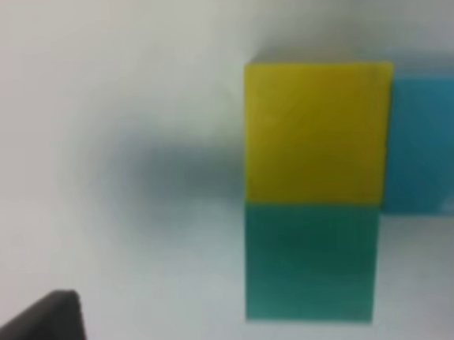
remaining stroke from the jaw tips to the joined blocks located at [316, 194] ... 0.02 meters
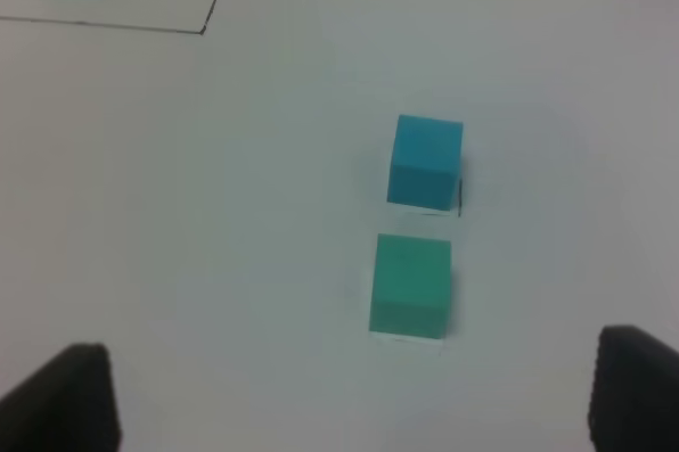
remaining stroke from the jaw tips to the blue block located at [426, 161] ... 0.29 meters
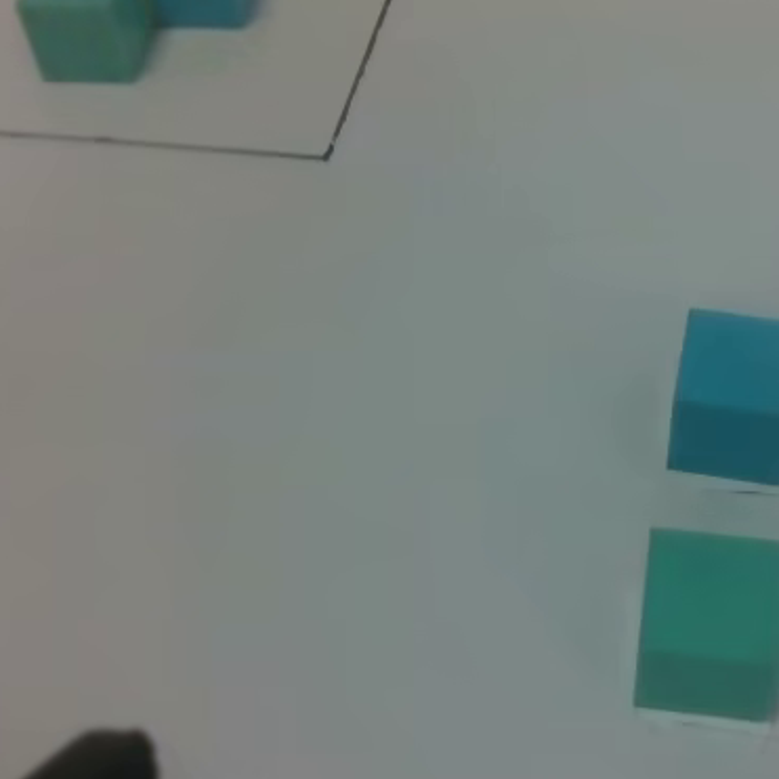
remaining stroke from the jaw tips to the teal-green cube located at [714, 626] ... 0.21 meters
